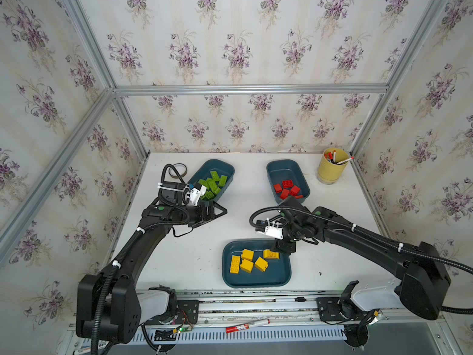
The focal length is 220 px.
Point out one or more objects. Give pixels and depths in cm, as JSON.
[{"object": "long yellow lego brick", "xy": [235, 260], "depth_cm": 84.7}, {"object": "green lego brick", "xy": [214, 174], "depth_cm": 112.2}, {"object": "green lego brick upright", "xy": [221, 181], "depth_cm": 109.5}, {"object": "yellow lego brick", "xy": [247, 253], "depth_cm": 85.1}, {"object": "small yellow lego brick", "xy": [247, 265], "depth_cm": 82.2}]
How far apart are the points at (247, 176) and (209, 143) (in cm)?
29.6
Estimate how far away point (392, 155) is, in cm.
100.2
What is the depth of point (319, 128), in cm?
118.8
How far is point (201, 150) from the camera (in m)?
1.251
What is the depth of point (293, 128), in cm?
118.0
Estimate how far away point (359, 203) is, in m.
1.050
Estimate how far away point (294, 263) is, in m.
0.859
